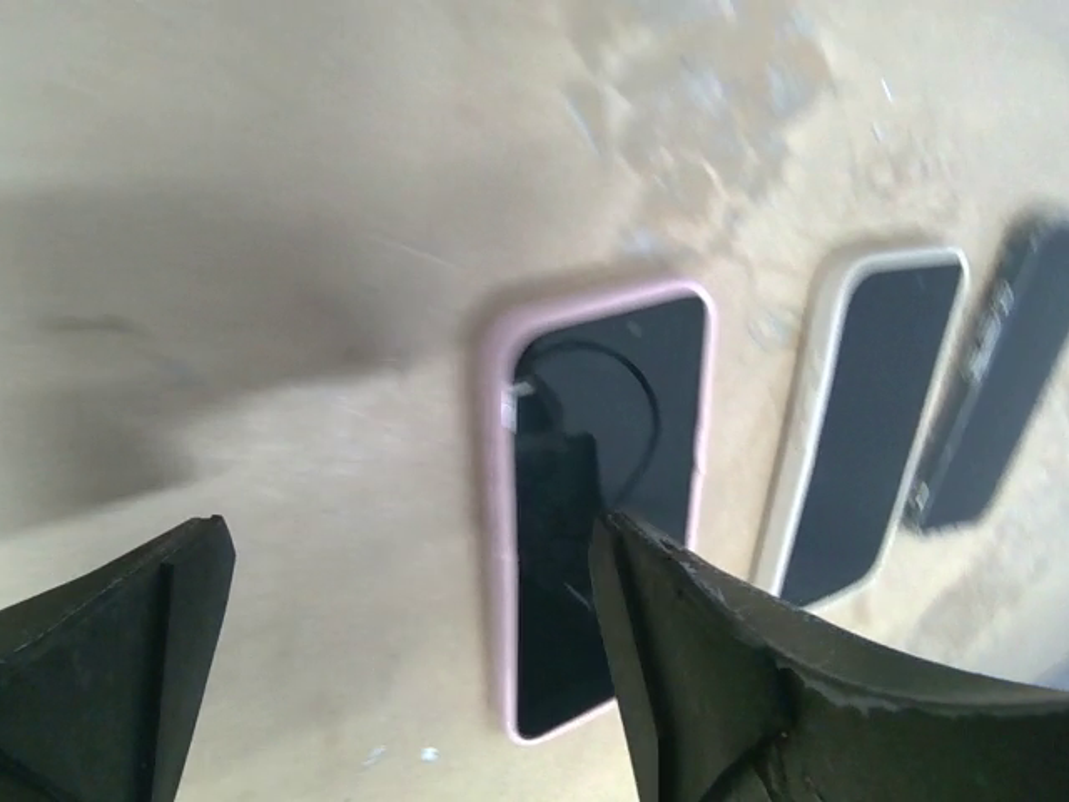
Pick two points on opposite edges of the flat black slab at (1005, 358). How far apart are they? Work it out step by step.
Real size ≈ 14.5 cm
Edges: (929, 530), (1068, 219)
Apparent size = √((1068 − 929)² + (530 − 219)²) = 341 px
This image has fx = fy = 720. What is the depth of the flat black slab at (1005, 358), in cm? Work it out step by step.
Depth = focal length × real size ÷ apparent size = 720 × 14.5 ÷ 341 = 30.6 cm
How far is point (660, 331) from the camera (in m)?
0.20
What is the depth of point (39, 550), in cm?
14.8
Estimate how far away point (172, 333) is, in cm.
14.5
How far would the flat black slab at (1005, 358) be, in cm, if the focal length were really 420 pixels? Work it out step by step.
Depth = focal length × real size ÷ apparent size = 420 × 14.5 ÷ 341 = 17.9 cm
